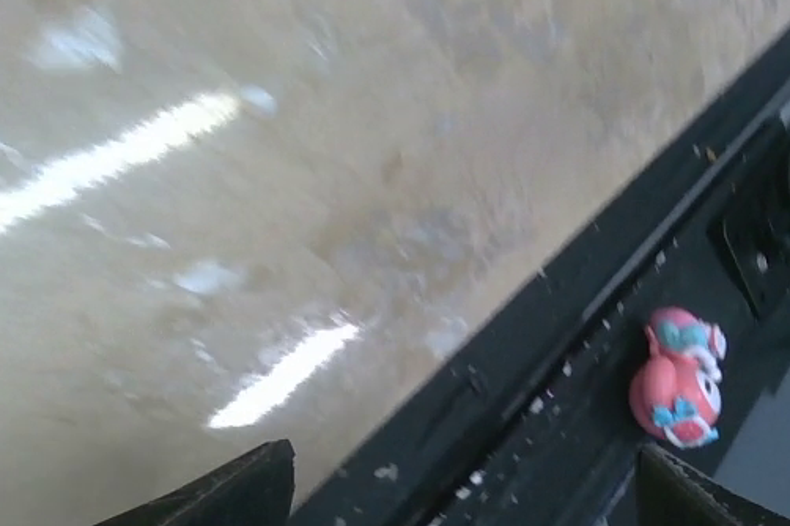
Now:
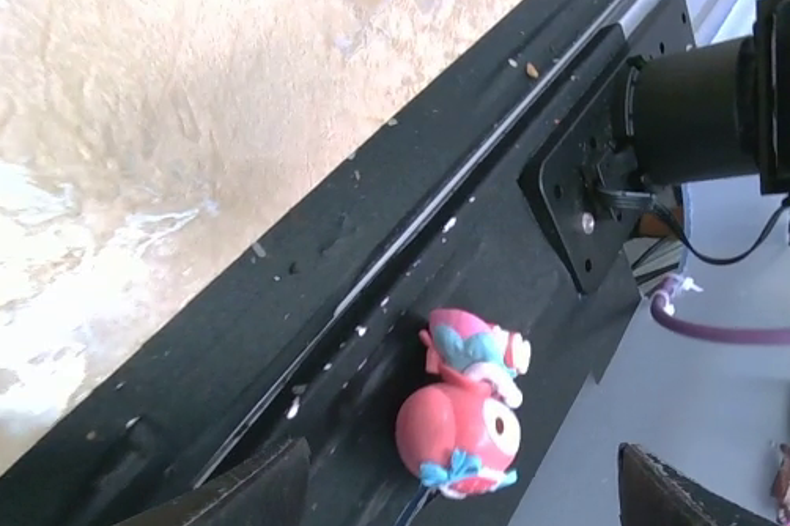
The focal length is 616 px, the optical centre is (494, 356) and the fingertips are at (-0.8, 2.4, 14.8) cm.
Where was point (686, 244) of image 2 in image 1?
out of view
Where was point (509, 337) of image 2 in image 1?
[711, 329]
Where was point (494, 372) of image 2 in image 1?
[702, 352]
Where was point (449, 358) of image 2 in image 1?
[667, 343]
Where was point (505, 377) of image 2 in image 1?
[709, 357]
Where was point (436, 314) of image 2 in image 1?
[658, 312]
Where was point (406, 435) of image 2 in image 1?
[640, 393]
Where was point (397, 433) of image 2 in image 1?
[630, 396]
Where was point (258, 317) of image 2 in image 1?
[539, 317]
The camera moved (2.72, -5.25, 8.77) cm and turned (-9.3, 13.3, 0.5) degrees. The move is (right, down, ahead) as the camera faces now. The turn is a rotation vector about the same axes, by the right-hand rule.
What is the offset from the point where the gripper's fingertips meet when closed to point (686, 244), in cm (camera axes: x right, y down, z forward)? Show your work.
In image 1: out of view, so can't triangulate
Depth ≈ 36.9 cm
Right of the camera = (x - centre x) * depth / focal length = (686 - 494) * 36.9 / 616 = 11.5 cm
Down from the camera = (y - centre y) * depth / focal length = (244 - 356) * 36.9 / 616 = -6.7 cm
Offset = (right, down, depth) - fingertips = (11.5, -6.7, 36.9) - (-0.8, 2.4, 14.8) = (12.3, -9.1, 22.1) cm
Between the fingers? no
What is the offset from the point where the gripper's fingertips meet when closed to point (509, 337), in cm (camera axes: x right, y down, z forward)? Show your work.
In image 1: (711, 329)
Lens distortion: small
Without the rotation = (711, 329) rotated by (9.3, -13.3, -0.5) degrees = (562, 230)
Parallax in y = 230 - 337 = -107 px
Pixels from centre = 230 - 356 = -126 px
Depth = (focal length * move down - pixels from centre * move ahead) / parallax = (616 * (-5.25) - (-126) * 8.77) / (-107) = (-3234 - (-1105.02)) / (-107) = -2128.98 / (-107) = 19.9 cm
Right of the camera = (x - centre x) * depth / focal length = (509 - 494) * 19.9 / 616 = 0.5 cm
Down from the camera = (y - centre y) * depth / focal length = (337 - 356) * 19.9 / 616 = -0.6 cm
Offset = (right, down, depth) - fingertips = (0.5, -0.6, 19.9) - (-0.8, 2.4, 14.8) = (1.3, -3.0, 5.1) cm
Between the fingers? no
